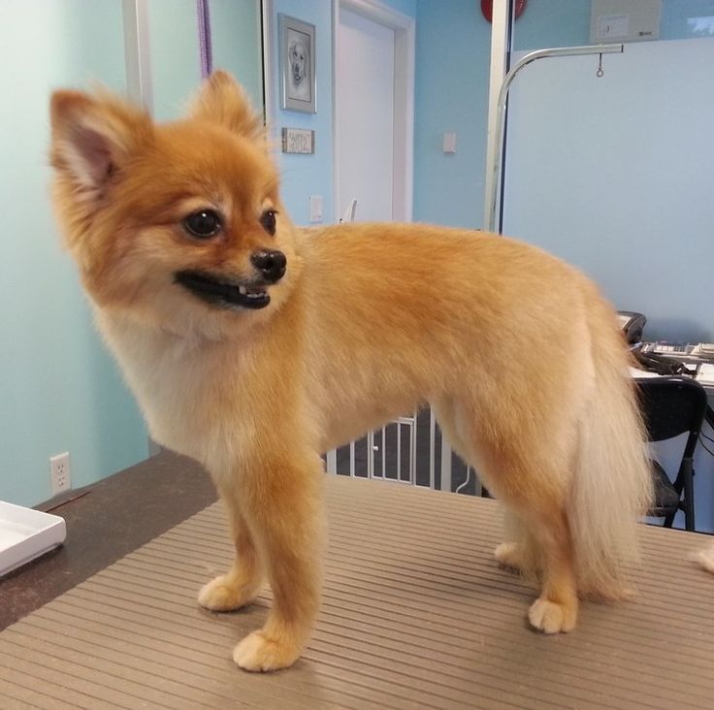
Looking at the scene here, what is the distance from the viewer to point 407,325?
119 centimetres

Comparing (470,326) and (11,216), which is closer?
(470,326)

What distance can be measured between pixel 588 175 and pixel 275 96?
4.65ft

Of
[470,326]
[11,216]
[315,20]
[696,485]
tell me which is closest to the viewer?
[470,326]

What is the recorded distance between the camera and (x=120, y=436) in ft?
9.11

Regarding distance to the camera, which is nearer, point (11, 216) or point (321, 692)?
point (321, 692)

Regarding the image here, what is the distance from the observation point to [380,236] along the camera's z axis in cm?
124

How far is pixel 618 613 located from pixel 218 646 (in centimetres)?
71

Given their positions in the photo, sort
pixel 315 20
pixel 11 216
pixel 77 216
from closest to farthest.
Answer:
pixel 77 216 → pixel 11 216 → pixel 315 20

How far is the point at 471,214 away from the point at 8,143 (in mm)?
2874

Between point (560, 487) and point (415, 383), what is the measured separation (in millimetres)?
316

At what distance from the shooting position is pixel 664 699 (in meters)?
1.07

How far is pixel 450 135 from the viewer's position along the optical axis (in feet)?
14.5

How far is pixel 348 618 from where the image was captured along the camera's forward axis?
128cm

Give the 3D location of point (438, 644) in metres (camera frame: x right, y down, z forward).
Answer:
(0.13, 0.48, 1.21)

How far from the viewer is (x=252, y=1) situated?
3.04m

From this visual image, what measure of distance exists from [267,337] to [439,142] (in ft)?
12.2

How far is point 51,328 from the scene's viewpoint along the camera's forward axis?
8.04ft

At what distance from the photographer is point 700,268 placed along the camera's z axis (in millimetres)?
3025

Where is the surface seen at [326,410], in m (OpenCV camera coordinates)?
(-0.05, 0.09, 1.18)

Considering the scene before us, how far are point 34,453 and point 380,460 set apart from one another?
171 cm

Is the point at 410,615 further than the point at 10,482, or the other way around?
the point at 10,482

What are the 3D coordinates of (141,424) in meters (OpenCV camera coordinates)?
(-0.85, 0.27, 2.85)
